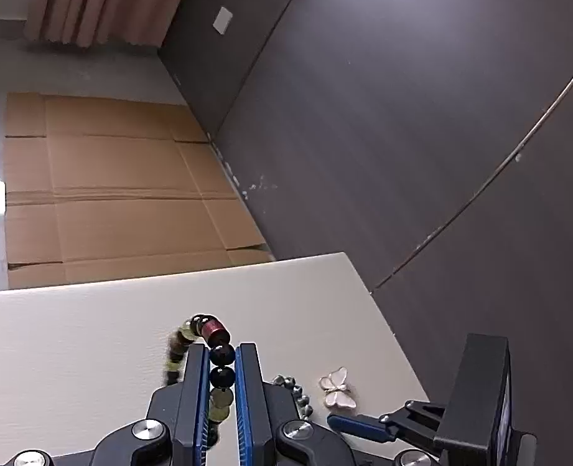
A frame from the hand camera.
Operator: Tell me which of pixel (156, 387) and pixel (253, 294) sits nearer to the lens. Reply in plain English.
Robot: Between pixel (156, 387) and pixel (253, 294), the one closer to the camera is pixel (156, 387).
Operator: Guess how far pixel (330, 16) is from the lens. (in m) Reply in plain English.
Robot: Along the camera's viewing axis, pixel (330, 16) is 0.861 meters out.
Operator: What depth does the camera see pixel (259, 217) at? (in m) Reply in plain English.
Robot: In camera coordinates, pixel (259, 217) has a depth of 1.109 meters.
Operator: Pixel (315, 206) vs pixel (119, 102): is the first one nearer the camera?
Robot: Yes
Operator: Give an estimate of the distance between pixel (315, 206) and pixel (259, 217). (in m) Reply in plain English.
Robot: The distance from pixel (315, 206) to pixel (259, 217) is 0.220 meters.
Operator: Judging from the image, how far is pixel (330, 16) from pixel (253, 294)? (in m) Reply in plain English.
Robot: Pixel (330, 16) and pixel (253, 294) sit about 0.811 meters from each other.
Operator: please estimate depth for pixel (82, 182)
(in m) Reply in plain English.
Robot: From the lens, pixel (82, 182) is about 0.876 meters away.
